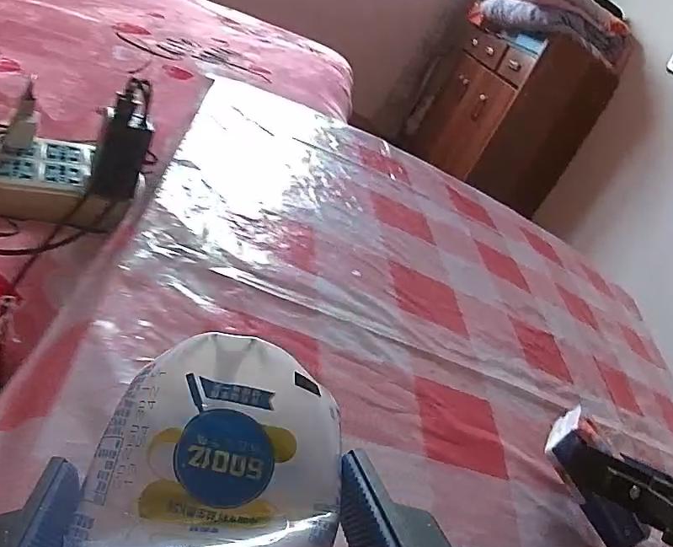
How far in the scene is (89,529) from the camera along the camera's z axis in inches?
3.42

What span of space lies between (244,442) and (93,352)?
10.5 centimetres

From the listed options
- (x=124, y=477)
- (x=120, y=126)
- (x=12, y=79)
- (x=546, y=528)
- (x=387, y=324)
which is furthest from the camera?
(x=12, y=79)

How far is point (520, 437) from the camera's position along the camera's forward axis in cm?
28.2

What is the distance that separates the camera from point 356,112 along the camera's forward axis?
2.740 metres

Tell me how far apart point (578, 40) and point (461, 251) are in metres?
1.483

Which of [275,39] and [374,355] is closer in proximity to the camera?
[374,355]

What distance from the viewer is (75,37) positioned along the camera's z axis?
0.757m

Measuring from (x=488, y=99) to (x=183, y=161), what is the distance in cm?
173.8

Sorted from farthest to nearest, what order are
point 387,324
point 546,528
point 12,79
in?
1. point 12,79
2. point 387,324
3. point 546,528

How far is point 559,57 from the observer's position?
4.996 feet

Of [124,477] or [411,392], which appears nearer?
[124,477]

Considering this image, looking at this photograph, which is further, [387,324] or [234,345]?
[387,324]

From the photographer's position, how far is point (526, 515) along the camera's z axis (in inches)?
9.22

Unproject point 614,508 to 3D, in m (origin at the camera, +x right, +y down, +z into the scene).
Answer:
(0.144, 0.105, 0.209)

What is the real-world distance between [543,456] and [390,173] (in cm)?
32.5

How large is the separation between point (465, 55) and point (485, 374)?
2248mm

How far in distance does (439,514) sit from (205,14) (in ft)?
4.930

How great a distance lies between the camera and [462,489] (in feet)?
0.741

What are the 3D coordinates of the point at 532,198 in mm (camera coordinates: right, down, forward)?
(735, -284, 1810)

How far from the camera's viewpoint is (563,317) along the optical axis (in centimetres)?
46.8

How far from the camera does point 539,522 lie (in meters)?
0.235

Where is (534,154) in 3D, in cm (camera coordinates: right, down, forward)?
(71.7, -42.4, 171.7)
